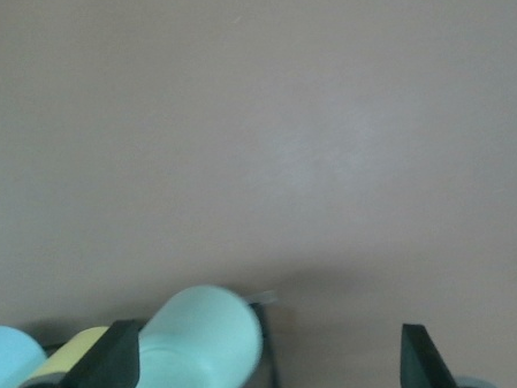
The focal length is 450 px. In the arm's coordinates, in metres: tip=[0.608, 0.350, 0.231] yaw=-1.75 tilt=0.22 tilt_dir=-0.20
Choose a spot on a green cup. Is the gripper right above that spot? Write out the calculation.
Green cup: pixel (192, 365)
Going straight down, the gripper lands at: (288, 266)
Offset right in the image ~ -0.047 m
Offset up in the image ~ -0.034 m
Image right, in the arm's axes = (cos(yaw), sin(yaw)) = (cos(-1.75), sin(-1.75)) = (-0.178, -0.984)
Image up, in the arm's axes = (-sin(yaw), cos(yaw)) = (0.984, -0.178)
Move = offset right * image right + offset up * image up = -0.047 * (-0.178, -0.984) + (-0.034) * (0.984, -0.178) = (-0.025, 0.052) m
New position = tip + move = (0.608, 0.350) + (-0.025, 0.052) = (0.583, 0.402) m
Length of the move = sqrt((-0.025)**2 + 0.052**2) = 0.058 m
Lined up (within 0.02 m)? 0.058 >= 0.02, so no
